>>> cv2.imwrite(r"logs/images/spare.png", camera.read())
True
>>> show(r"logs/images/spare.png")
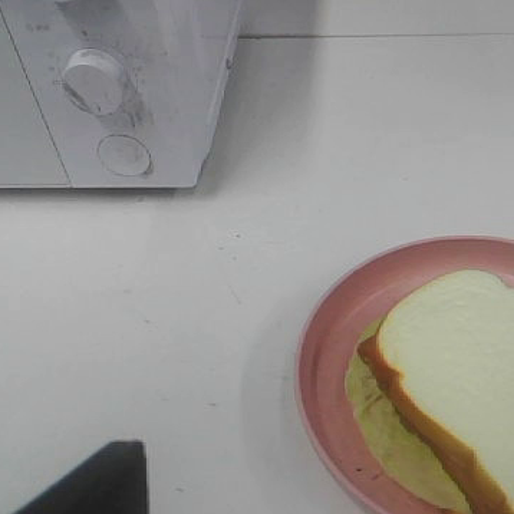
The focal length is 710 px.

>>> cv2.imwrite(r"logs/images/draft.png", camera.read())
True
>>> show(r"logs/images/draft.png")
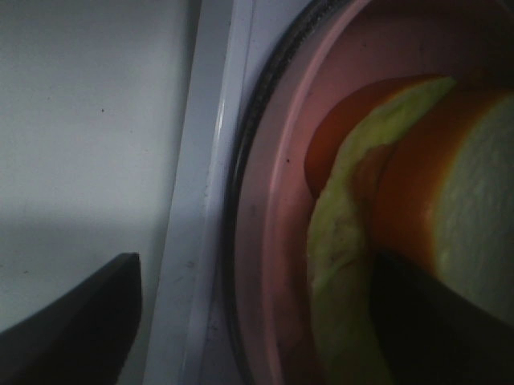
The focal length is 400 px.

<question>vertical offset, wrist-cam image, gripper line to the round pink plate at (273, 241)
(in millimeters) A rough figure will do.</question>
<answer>16 millimetres up.</answer>
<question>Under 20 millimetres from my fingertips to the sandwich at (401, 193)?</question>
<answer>No.</answer>
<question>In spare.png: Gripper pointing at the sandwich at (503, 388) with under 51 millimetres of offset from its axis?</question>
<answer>No.</answer>
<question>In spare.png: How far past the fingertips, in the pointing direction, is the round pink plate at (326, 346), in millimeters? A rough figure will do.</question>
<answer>About 289 millimetres.</answer>
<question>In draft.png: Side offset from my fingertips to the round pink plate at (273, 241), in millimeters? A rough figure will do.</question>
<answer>4 millimetres to the right.</answer>
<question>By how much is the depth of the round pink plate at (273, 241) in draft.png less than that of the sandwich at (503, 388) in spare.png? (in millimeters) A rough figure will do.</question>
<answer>252 millimetres.</answer>
